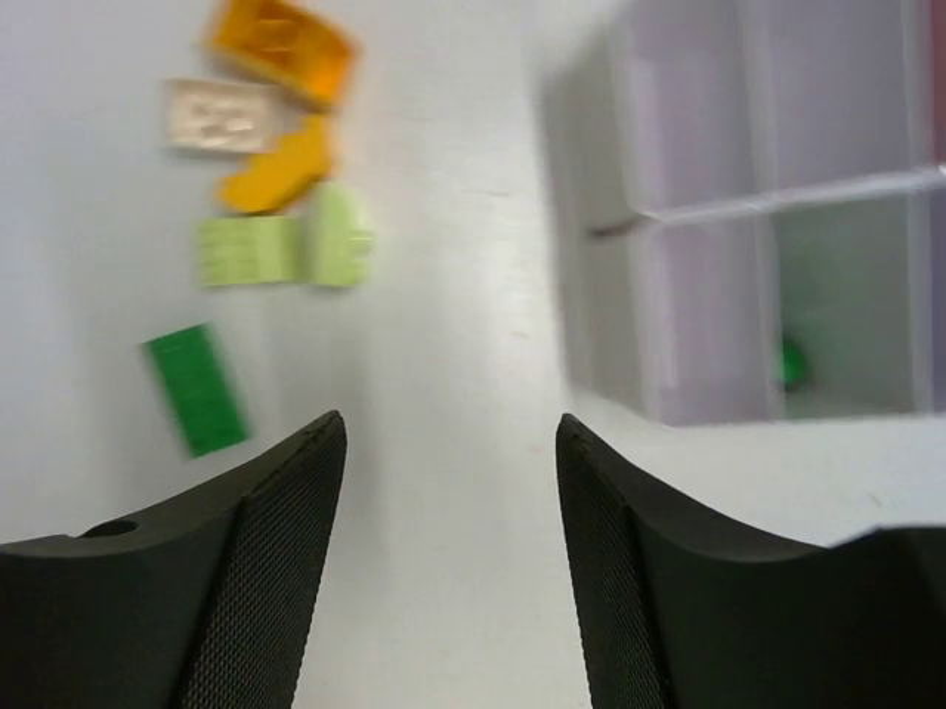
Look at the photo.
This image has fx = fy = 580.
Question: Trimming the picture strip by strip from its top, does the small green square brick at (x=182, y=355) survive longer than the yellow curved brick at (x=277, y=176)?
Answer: yes

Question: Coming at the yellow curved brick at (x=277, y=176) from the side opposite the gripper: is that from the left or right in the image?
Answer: left

